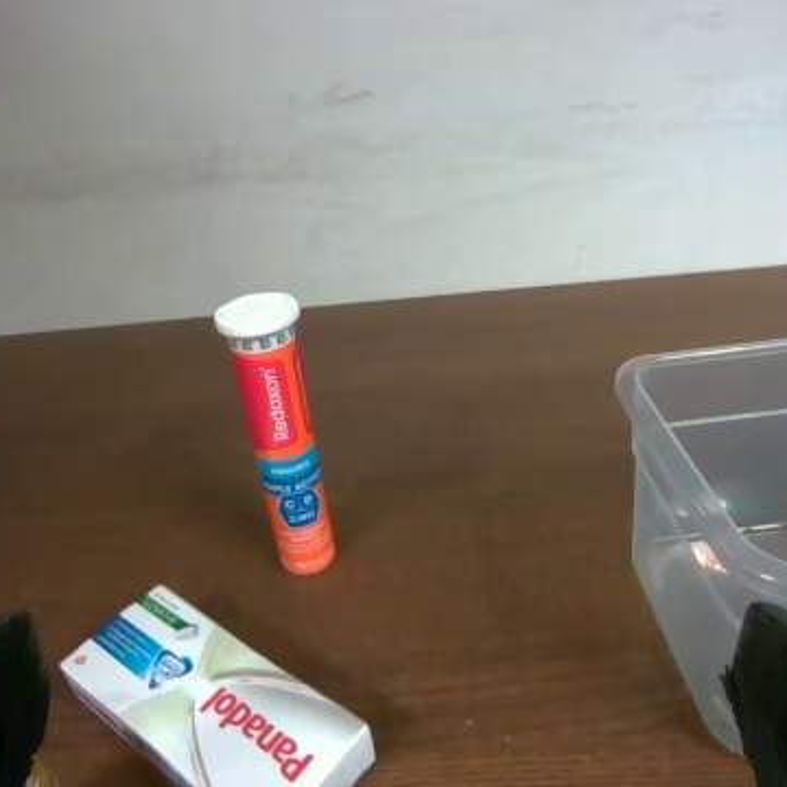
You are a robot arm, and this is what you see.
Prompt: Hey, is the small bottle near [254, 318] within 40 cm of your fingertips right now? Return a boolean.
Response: True

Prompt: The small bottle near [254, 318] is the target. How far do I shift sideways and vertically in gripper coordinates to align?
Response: Left: 5.4 cm; down: 2.3 cm

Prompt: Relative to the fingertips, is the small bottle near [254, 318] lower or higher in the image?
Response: Higher

